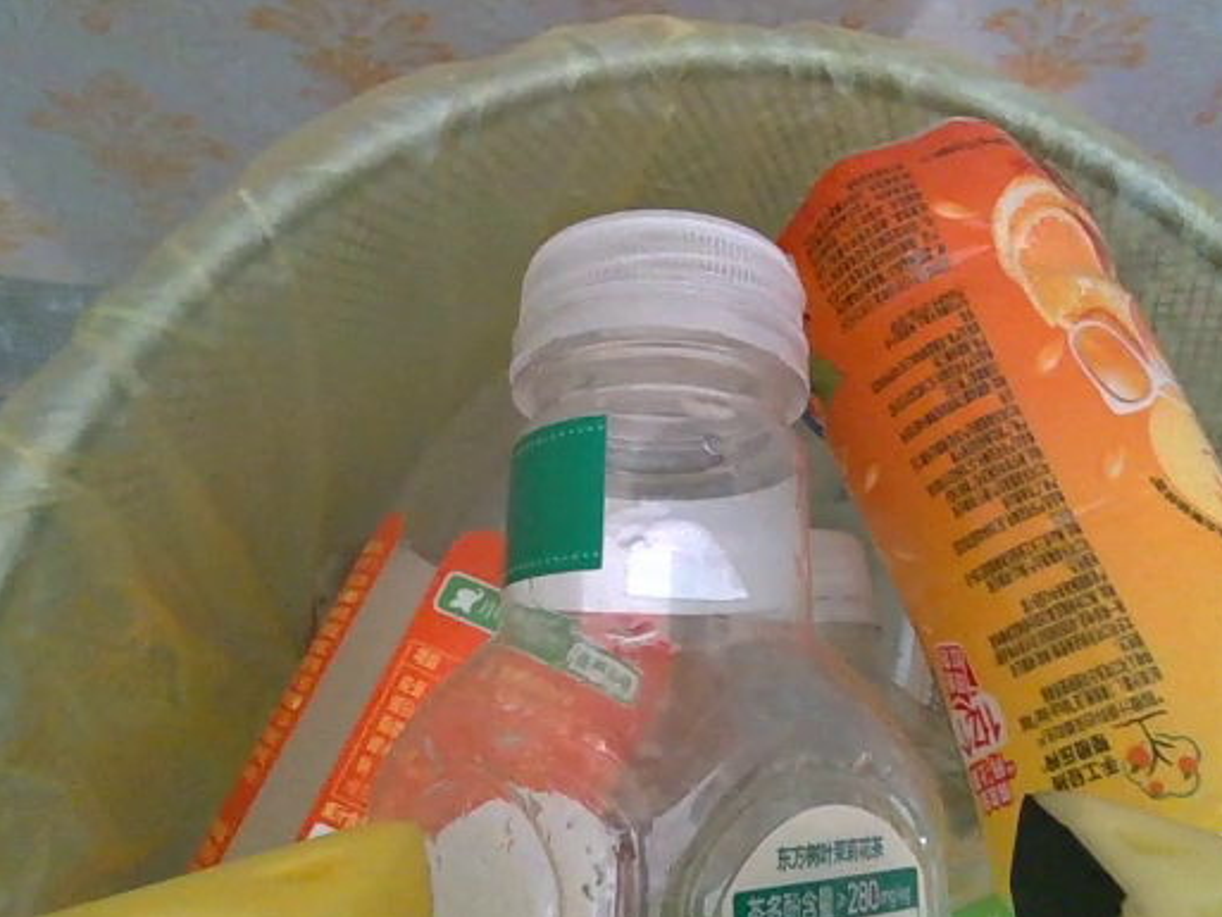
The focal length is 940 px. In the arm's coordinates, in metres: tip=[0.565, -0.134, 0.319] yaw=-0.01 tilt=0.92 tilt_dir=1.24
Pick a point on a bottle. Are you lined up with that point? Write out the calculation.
Bottle: pixel (680, 820)
Spot straight below the gripper: (692, 845)
Error right in the picture ~ -0.001 m
Error up in the picture ~ 0.003 m
Picture right, in the arm's axes = (cos(yaw), sin(yaw)) = (cos(-0.01), sin(-0.01)) = (1.000, -0.010)
Picture up, in the arm's axes = (-sin(yaw), cos(yaw)) = (0.010, 1.000)
Move = error right * picture right + error up * picture up = -0.001 * (1.000, -0.010) + 0.003 * (0.010, 1.000) = (-0.001, 0.003) m
New position = tip + move = (0.565, -0.134) + (-0.001, 0.003) = (0.564, -0.131) m
Length of the move = sqrt((-0.001)**2 + 0.003**2) = 0.003 m
Lined up (within 0.02 m)? 0.003 < 0.02, so yes
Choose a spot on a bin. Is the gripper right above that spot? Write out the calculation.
Bin: pixel (165, 503)
Spot straight below the gripper: (692, 845)
Error right in the picture ~ -0.063 m
Error up in the picture ~ 0.045 m
Picture right, in the arm's axes = (cos(yaw), sin(yaw)) = (cos(-0.01), sin(-0.01)) = (1.000, -0.010)
Picture up, in the arm's axes = (-sin(yaw), cos(yaw)) = (0.010, 1.000)
Move = error right * picture right + error up * picture up = -0.063 * (1.000, -0.010) + 0.045 * (0.010, 1.000) = (-0.063, 0.046) m
New position = tip + move = (0.565, -0.134) + (-0.063, 0.046) = (0.502, -0.088) m
Length of the move = sqrt((-0.063)**2 + 0.046**2) = 0.078 m
Lined up (within 0.02 m)? 0.078 >= 0.02, so no
